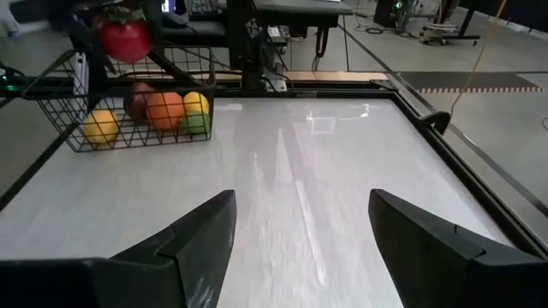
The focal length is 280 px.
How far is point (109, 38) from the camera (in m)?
0.336
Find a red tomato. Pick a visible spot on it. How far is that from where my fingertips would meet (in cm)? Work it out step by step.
Where the fingertips would meet: at (305, 202), depth ≈ 10.9 cm
Red tomato: at (124, 38), depth ≈ 34.2 cm
Ahead = object depth − fingertip depth = 34.2 − 10.9 = 23.3 cm
Right of the fingertips ≈ -20.2 cm
Down from the fingertips ≈ -16.4 cm
Straight-line distance = √(ahead² + right² + down²) = √(23.3² + (-20.2)² + (-16.4)²) = 34.9 cm
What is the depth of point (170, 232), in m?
0.071
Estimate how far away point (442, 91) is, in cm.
294.8
